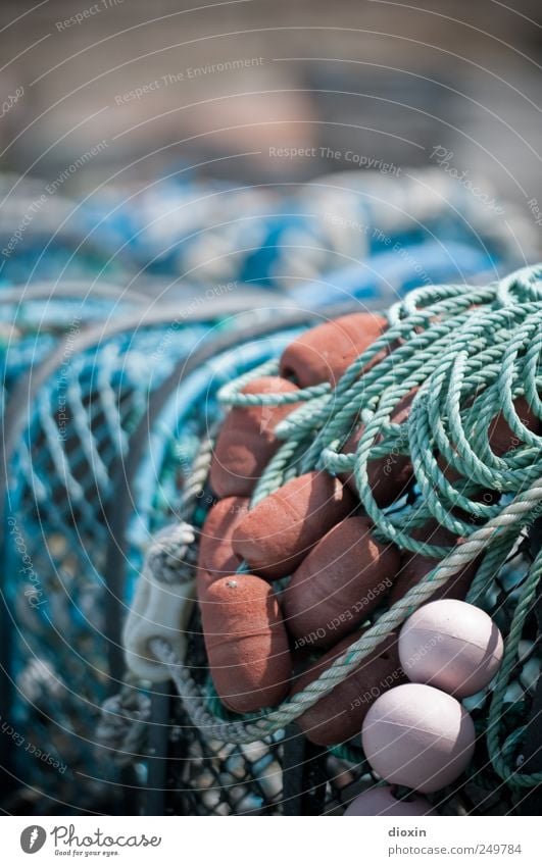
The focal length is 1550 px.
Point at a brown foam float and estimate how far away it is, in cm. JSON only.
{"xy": [291, 523], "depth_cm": 152.4}
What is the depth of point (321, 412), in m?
1.593
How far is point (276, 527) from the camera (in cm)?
152.3
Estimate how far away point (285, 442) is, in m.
1.616
